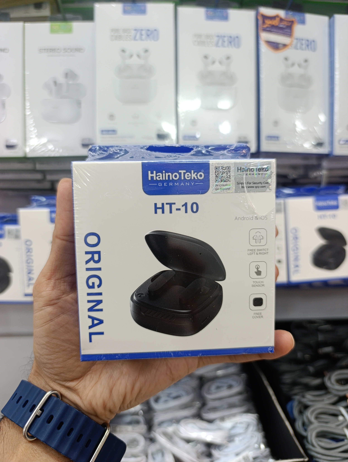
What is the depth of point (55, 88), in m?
0.415
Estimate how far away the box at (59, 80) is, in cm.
43.5
